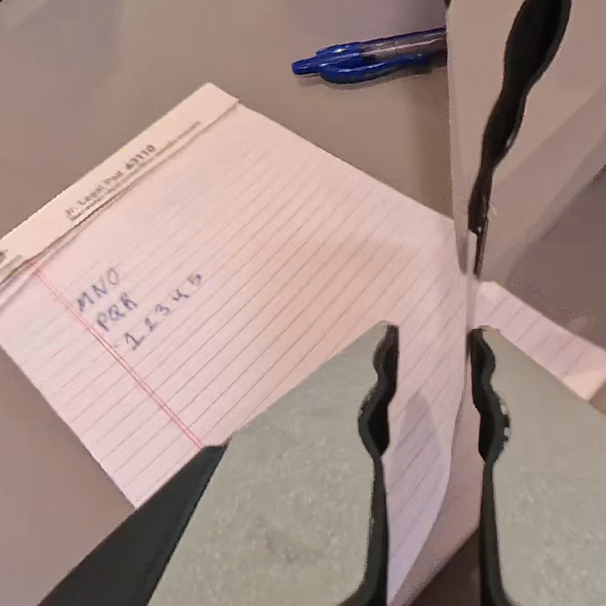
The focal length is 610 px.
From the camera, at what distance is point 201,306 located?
0.739 feet

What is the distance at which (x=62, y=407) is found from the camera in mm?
220

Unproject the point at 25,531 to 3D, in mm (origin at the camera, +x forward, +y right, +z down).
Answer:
(199, -81, 72)

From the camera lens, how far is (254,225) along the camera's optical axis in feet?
0.783

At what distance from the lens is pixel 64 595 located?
75 millimetres

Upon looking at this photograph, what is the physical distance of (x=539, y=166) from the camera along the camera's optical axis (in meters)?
0.136

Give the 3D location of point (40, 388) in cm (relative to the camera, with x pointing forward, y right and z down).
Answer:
(22.7, -8.4, 3.2)

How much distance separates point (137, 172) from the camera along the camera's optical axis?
27.1cm

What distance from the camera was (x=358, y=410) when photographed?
101 millimetres

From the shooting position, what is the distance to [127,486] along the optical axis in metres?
0.196

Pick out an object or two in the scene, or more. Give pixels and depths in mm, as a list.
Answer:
- top sheet (454,391): 179 mm
- notepad (223,289): 227 mm
